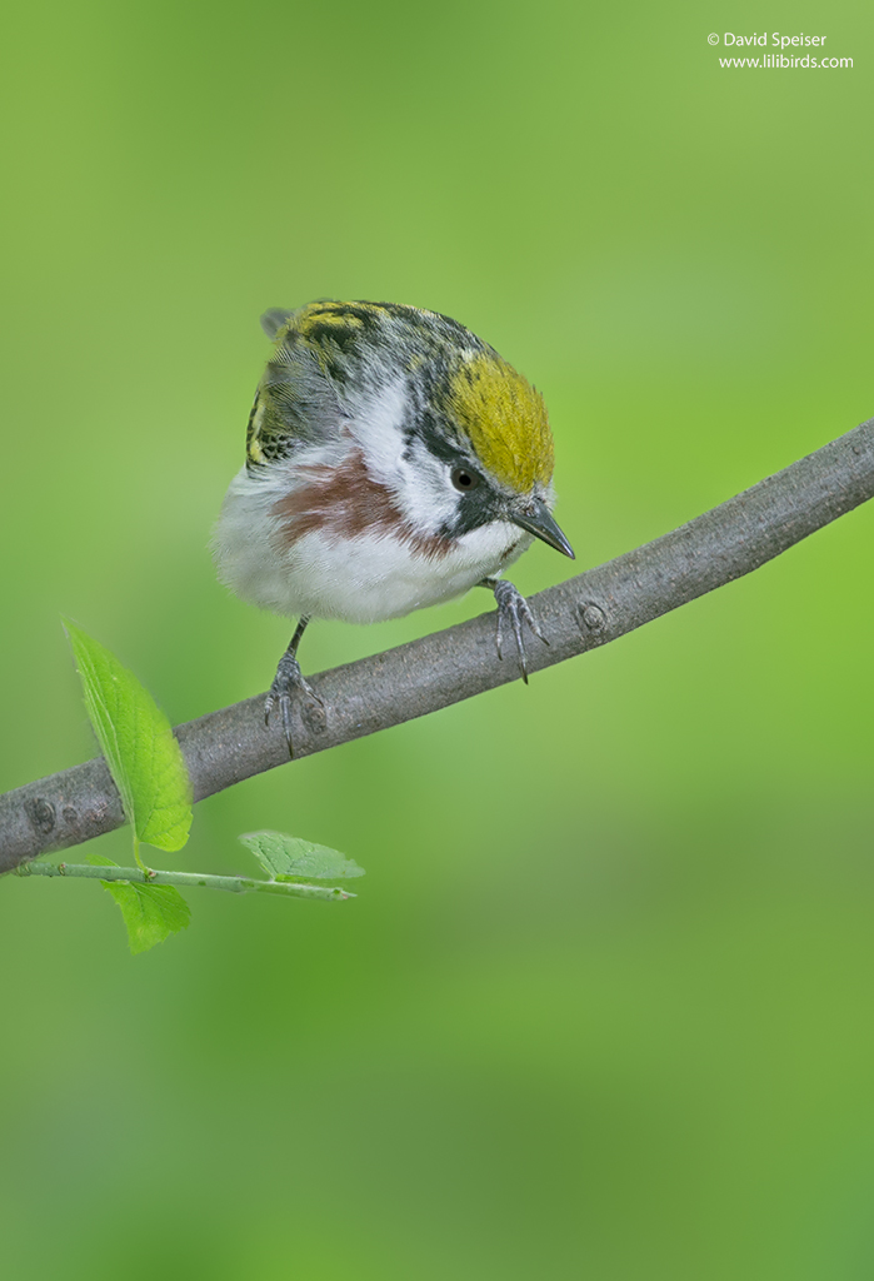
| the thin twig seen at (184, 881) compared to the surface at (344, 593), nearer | thin twig seen at (184, 881) |
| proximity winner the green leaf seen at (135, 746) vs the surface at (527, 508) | green leaf seen at (135, 746) |
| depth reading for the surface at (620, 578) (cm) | 36 |
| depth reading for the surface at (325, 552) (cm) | 39 |
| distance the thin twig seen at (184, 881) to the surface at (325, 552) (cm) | 14 |
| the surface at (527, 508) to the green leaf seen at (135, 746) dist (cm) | 13 |
